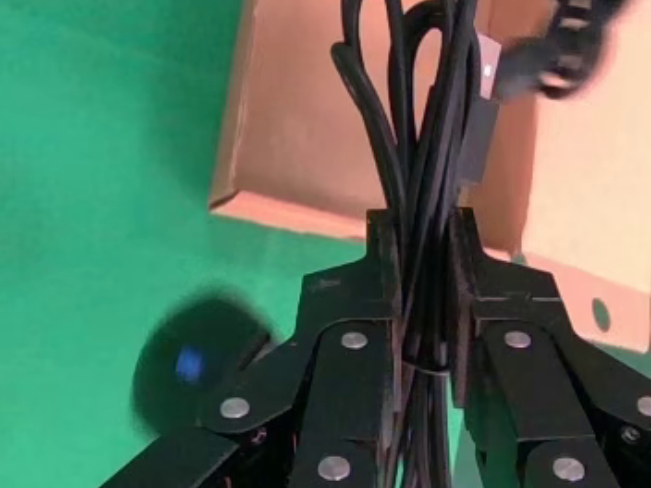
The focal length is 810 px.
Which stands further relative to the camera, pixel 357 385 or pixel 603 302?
pixel 603 302

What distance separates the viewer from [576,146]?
0.534m

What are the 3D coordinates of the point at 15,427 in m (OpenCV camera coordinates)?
(-0.157, 0.093, 0.420)

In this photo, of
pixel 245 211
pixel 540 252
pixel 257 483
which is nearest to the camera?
pixel 257 483

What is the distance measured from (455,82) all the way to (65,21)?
1.121 ft

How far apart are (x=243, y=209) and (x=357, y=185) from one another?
87 millimetres

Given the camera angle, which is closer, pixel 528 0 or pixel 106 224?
pixel 106 224

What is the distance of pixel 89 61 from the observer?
44.0 centimetres

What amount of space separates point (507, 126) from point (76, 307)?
0.947 ft

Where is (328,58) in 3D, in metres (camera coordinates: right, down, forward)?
(0.002, -0.113, 0.491)

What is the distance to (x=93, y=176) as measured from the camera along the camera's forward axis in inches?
17.25

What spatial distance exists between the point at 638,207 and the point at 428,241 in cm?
46.4

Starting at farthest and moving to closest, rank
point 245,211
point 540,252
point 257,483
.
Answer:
point 540,252, point 245,211, point 257,483

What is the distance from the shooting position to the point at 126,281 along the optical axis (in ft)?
1.453

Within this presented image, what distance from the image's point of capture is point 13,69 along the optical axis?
42.5 cm

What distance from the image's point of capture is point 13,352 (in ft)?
1.379

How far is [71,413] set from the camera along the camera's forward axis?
0.430 metres

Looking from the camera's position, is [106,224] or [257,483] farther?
[106,224]

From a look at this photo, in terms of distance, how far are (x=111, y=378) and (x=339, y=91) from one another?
212mm

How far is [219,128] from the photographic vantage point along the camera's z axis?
18.35 inches

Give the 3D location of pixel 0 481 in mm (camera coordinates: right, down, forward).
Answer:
(-162, 119, 416)

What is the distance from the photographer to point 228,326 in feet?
1.519
